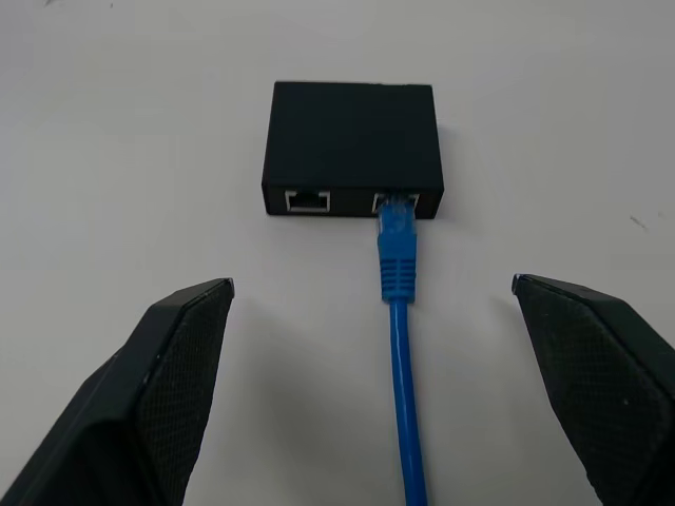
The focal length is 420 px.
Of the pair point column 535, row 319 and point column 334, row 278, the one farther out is point column 334, row 278.
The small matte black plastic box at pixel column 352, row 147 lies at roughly 5.2 inches from the camera.
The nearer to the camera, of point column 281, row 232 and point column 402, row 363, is point column 402, row 363.
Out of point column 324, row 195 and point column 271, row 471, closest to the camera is point column 271, row 471.
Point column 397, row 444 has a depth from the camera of 4.2 inches.
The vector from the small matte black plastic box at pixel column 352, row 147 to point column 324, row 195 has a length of 0.7 inches.
